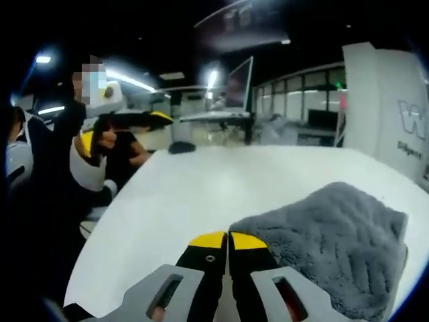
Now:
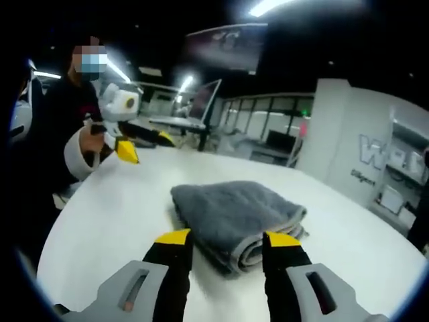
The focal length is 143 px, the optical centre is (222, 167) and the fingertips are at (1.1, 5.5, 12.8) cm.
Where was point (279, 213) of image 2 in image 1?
[384, 229]
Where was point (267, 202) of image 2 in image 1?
[368, 214]
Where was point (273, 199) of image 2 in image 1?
[373, 207]
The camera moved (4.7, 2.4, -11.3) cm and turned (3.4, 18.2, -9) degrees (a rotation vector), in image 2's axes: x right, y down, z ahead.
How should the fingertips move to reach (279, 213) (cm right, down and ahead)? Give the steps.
Match in image 1: (384, 229)
Lens distortion: too large to triangulate
Depth by eye ≈ 22.4 cm
Right of the camera ≈ 9.8 cm
Down from the camera ≈ 8.1 cm
From the fingertips = (right, down, depth) − fingertips = (9.8, 8.1, 22.4) − (1.1, 5.5, 12.8) = (8.7, 2.6, 9.6) cm
Is that point where the fingertips would close? no
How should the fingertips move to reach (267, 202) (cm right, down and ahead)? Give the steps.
Match in image 1: (368, 214)
Lens distortion: too large to triangulate
Depth by eye ≈ 25.8 cm
Right of the camera ≈ 8.6 cm
Down from the camera ≈ 6.9 cm
From the fingertips = (right, down, depth) − fingertips = (8.6, 6.9, 25.8) − (1.1, 5.5, 12.8) = (7.5, 1.4, 13.0) cm
Is that point where the fingertips would close? no
